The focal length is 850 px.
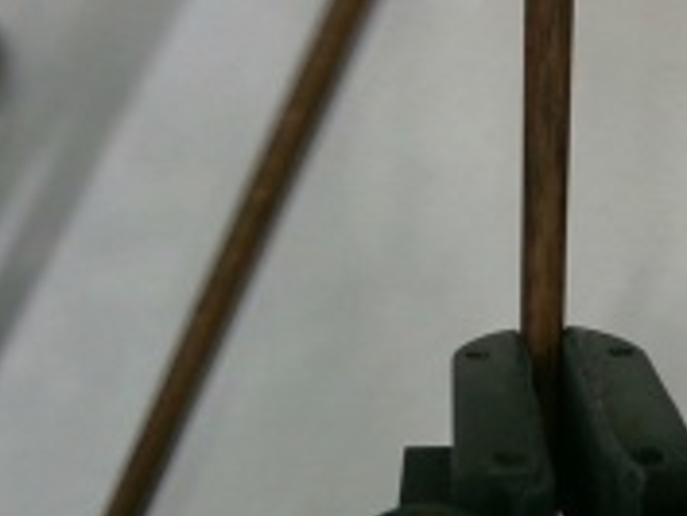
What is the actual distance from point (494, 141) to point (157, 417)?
79 millimetres

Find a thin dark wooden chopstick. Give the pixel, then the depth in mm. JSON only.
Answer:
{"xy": [545, 110], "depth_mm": 87}

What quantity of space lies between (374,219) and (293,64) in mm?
32

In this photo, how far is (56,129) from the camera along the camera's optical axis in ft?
0.56

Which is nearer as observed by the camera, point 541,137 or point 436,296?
point 541,137

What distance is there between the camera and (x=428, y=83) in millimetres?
155

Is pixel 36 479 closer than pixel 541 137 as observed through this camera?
No

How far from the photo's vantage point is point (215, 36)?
0.541 feet

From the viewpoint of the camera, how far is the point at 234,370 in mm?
156

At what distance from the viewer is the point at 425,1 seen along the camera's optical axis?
0.16m

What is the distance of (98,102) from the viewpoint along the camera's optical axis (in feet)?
0.55

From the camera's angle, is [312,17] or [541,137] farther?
[312,17]

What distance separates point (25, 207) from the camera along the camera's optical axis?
168 mm

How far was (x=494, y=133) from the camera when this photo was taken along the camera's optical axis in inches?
5.96

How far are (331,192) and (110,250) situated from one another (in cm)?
4.2

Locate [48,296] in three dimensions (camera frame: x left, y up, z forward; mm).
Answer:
(53, -8, 165)

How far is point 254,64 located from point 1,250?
58 millimetres

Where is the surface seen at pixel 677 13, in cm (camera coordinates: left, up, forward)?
(-5.9, 4.4, 14.7)
